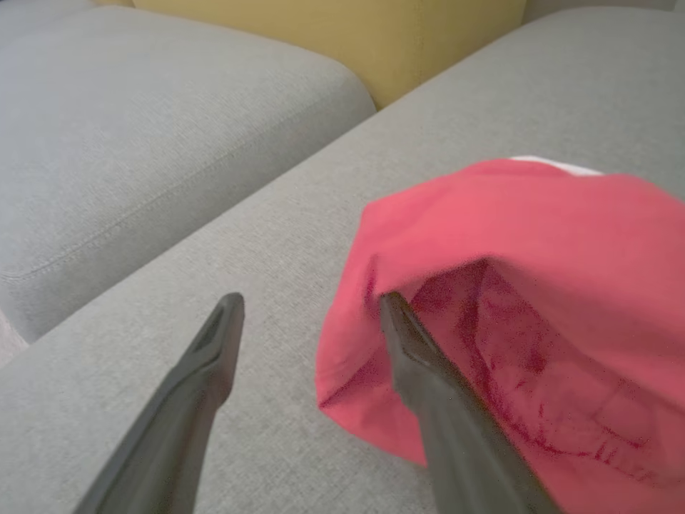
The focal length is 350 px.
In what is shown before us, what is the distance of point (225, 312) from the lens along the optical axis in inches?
3.62

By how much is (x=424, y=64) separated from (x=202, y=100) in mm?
324

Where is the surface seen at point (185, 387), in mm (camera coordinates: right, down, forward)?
(-33, 28, 69)

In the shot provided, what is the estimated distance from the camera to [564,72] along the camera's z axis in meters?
0.37

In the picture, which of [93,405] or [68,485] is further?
[93,405]

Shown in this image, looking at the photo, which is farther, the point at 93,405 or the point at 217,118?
the point at 217,118

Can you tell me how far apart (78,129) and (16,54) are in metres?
0.76

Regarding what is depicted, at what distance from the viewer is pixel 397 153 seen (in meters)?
0.31

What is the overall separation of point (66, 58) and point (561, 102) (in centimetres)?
93.2

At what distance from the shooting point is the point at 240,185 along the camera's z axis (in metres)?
0.43

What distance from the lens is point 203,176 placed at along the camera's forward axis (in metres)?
0.40

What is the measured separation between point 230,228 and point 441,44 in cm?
43.3

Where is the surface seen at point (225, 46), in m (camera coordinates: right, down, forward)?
(-0.212, -0.384, 0.625)

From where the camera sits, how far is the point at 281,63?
0.55 metres

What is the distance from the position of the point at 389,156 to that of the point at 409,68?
30.3cm

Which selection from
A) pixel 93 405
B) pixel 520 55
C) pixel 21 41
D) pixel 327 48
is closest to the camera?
pixel 93 405

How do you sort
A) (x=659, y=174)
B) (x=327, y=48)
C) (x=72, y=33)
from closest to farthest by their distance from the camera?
(x=659, y=174) → (x=327, y=48) → (x=72, y=33)

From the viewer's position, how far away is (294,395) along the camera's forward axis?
0.17m

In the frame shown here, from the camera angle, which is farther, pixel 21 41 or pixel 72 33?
pixel 21 41

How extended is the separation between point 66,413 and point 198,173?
0.29m

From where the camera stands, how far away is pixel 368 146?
0.33m

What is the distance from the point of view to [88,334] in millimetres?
225

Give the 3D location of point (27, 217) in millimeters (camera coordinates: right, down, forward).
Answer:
(-361, -47, 362)
